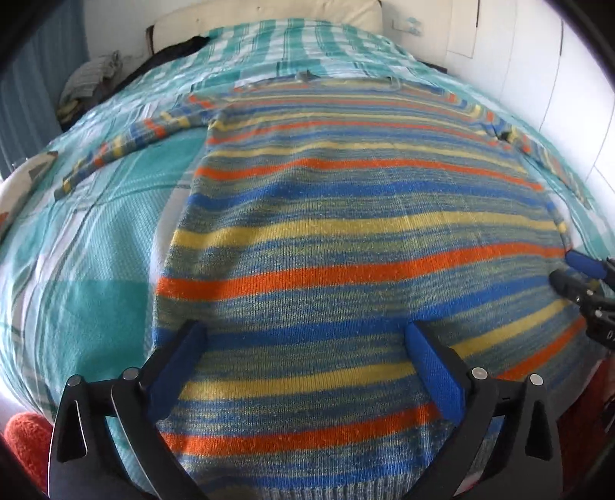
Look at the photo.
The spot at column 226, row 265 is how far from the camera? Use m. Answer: 0.105 m from the camera.
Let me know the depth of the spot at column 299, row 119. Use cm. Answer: 20.5 cm, roughly.
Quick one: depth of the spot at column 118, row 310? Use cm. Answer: Roughly 9.2 cm from the viewpoint.
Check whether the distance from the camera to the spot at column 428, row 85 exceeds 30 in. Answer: Nope.
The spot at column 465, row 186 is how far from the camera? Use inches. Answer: The spot at column 465, row 186 sits about 5.6 in away.
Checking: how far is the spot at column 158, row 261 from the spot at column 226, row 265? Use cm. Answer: Close to 4.0 cm.
